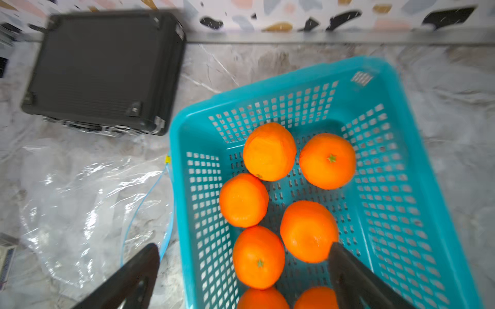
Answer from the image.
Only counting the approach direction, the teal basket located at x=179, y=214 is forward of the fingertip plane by 9 cm.
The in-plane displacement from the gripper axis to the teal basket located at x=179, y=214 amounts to 8 cm left and 6 cm down.
